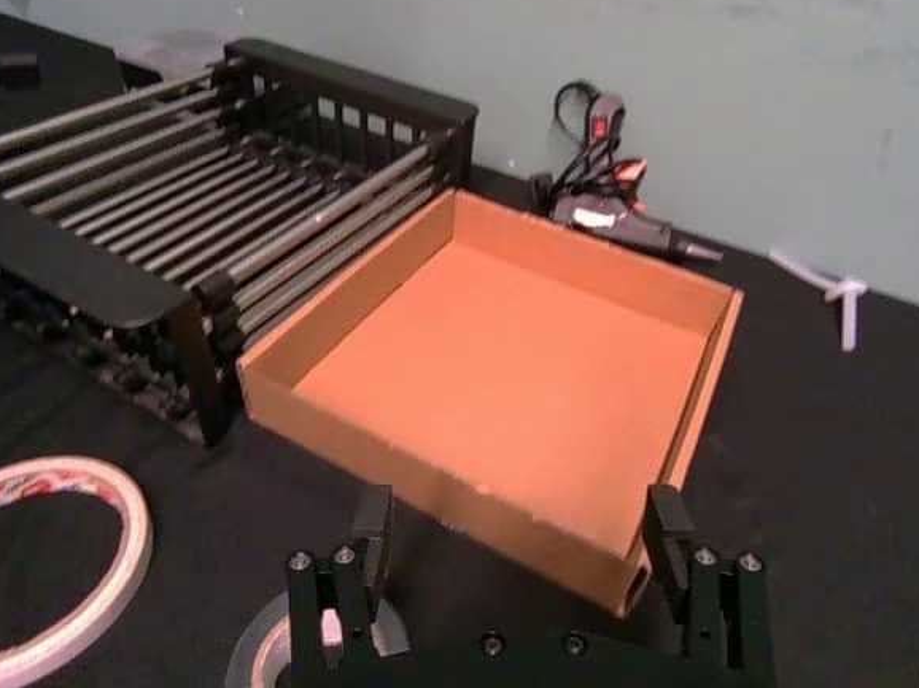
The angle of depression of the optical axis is 43 degrees.
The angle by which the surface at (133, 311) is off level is 2 degrees.
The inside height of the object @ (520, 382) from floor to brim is 4 cm.
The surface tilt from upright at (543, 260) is 3 degrees.
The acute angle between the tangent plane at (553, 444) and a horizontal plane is 0 degrees.
